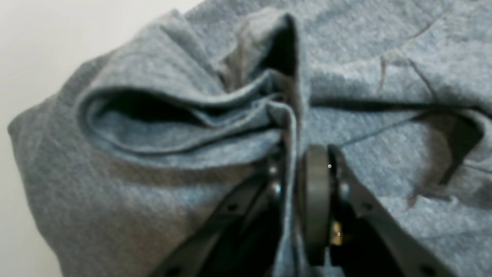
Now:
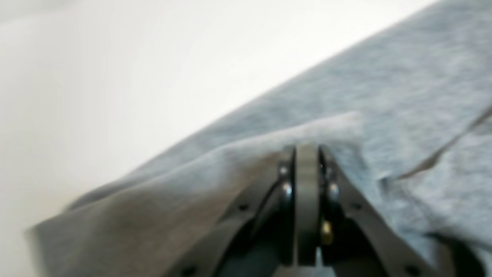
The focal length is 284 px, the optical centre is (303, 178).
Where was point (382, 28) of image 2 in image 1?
out of view
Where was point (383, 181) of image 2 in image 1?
[373, 55]
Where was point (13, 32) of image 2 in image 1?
out of view
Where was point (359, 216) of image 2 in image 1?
on the gripper
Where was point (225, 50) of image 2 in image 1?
out of view
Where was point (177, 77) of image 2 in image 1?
out of view
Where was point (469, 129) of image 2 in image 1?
out of view
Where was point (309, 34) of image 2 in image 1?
out of view
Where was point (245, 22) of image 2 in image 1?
out of view
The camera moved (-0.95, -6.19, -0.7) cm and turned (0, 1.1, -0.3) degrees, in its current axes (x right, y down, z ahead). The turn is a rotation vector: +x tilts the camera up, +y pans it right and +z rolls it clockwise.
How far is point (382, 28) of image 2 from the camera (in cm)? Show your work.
Same point in image 1: out of view, so can't triangulate
Depth ≈ 14.6 cm
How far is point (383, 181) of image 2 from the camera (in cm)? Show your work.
Same point in image 1: (373, 55)
Lens distortion: small
Corrected for the turn = (373, 55) rotated by (0, -1.1, 0.3) degrees = (368, 56)
Parallax in y = 56 − 181 = -125 px
Pixels from centre = 56 − 178 = -122 px
Depth = (focal length × move down − pixels from centre × move ahead) ÷ parallax = (284 × (-6.19) − (-122) × (-0.7)) ÷ (-125) = (-1757.96 − 85.4) ÷ (-125) = -1843.36 ÷ (-125) = 14.7 cm
